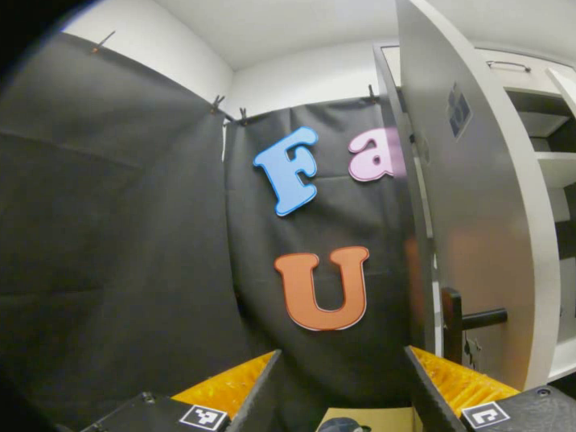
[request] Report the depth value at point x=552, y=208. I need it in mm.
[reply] About 400 mm
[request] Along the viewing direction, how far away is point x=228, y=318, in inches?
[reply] About 30.5 in
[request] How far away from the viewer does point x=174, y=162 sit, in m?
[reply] About 0.735 m
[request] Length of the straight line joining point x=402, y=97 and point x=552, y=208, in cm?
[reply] About 52.8 cm
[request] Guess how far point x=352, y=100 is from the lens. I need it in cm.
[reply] About 93.9 cm
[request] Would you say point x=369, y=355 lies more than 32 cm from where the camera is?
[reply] Yes
